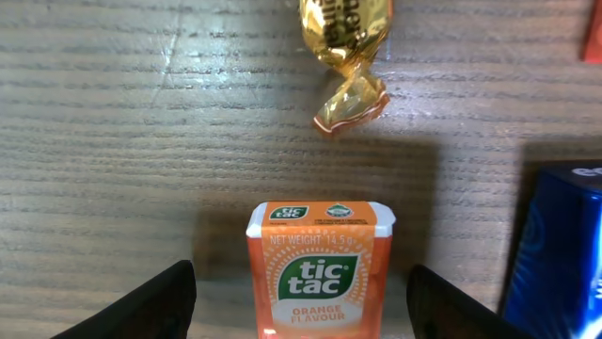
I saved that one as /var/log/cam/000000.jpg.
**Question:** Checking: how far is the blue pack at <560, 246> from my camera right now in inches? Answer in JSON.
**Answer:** {"result_in": 2.9}

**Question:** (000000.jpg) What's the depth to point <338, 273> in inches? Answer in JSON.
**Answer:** {"result_in": 3.0}

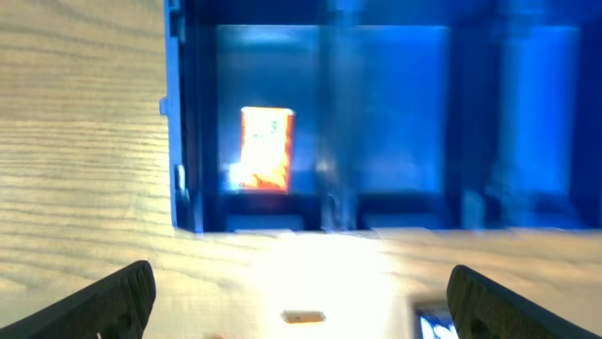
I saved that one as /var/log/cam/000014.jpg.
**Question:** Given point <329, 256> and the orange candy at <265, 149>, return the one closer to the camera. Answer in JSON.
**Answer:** {"result": "orange candy at <265, 149>"}

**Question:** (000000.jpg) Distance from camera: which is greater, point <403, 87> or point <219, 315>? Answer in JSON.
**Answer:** {"result": "point <219, 315>"}

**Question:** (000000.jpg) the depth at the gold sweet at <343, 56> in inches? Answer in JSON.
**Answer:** {"result_in": 2.6}

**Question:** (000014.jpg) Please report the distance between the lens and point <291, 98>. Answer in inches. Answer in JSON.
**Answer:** {"result_in": 9.8}

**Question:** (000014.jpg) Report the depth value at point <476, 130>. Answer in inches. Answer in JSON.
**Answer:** {"result_in": 8.1}

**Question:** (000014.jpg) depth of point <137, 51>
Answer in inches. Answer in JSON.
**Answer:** {"result_in": 9.7}

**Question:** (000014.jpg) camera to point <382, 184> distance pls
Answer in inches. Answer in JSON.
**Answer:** {"result_in": 10.0}

